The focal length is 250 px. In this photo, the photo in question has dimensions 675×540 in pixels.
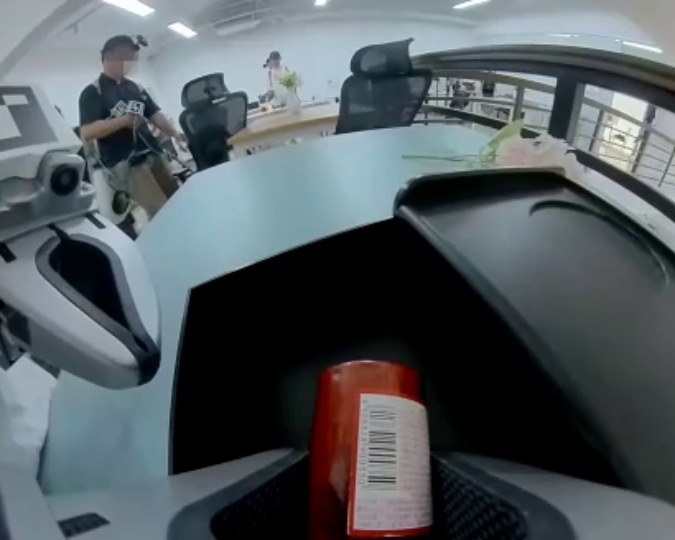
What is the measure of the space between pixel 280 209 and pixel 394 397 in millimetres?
318

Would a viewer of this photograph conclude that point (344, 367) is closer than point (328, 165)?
Yes

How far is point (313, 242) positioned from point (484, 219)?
0.09 meters

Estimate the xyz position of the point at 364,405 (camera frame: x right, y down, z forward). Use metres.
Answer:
(0.008, 0.046, 0.075)

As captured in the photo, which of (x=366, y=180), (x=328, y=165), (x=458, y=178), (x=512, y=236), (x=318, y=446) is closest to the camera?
(x=318, y=446)

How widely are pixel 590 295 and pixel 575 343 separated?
0.03 m

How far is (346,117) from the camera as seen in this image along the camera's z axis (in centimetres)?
120.1

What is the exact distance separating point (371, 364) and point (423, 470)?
0.04m

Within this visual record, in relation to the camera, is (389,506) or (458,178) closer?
(389,506)

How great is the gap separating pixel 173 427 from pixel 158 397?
119 mm

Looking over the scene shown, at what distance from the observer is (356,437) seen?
0.222ft

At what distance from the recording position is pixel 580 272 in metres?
0.08

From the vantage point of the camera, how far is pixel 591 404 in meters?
0.04

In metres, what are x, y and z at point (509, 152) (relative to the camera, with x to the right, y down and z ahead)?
(0.177, -0.136, 0.227)

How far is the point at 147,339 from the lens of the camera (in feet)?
0.34

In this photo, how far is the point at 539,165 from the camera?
21.3 cm

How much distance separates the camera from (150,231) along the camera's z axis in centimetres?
44.1

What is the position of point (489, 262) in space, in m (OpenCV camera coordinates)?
(0.064, -0.005, 0.094)

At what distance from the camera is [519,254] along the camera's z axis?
0.10m

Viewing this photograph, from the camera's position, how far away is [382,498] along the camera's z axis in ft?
0.17

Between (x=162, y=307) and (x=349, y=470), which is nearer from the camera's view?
(x=349, y=470)

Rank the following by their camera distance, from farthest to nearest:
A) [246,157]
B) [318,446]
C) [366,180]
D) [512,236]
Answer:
[246,157]
[366,180]
[512,236]
[318,446]

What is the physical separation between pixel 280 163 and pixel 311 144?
0.547ft
